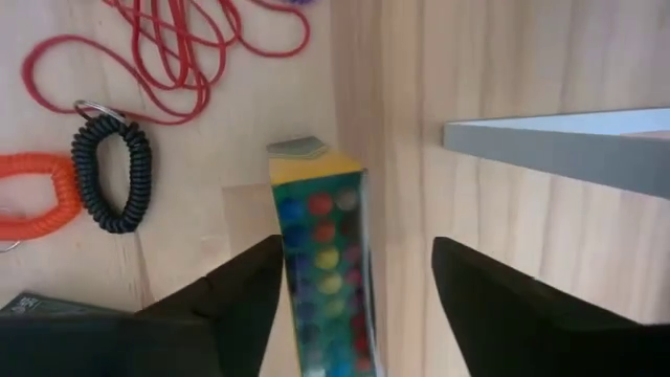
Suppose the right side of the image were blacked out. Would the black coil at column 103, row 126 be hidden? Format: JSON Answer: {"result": "no"}
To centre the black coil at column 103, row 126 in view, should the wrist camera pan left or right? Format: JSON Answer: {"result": "left"}
